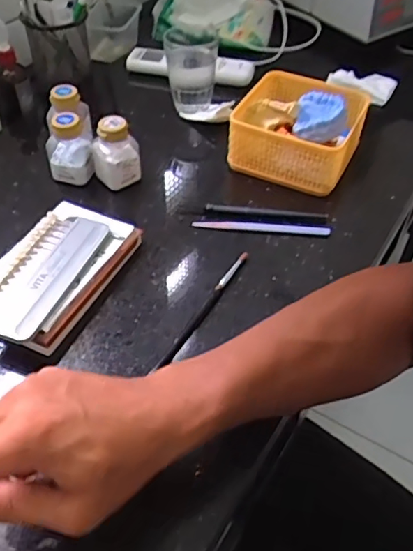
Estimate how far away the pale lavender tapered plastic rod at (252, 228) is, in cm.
56.6
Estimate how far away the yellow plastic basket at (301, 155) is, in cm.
63.9
